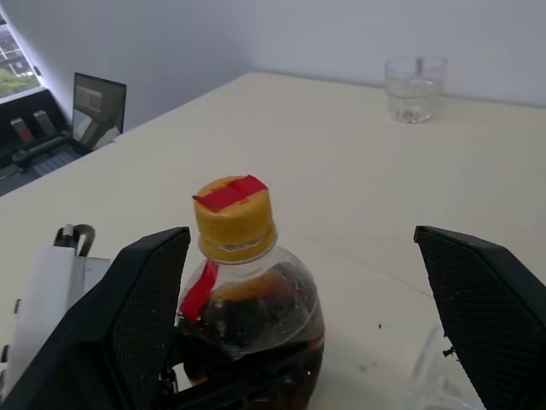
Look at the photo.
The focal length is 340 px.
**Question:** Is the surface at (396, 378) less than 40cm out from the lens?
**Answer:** Yes.

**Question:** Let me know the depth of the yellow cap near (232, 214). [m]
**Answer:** 0.111m.

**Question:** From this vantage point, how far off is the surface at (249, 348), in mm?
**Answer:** 130mm.

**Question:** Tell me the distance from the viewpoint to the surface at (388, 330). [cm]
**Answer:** 25.2cm.

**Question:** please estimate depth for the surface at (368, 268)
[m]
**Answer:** 0.302m.

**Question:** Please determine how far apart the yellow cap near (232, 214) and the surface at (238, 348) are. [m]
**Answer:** 0.055m.

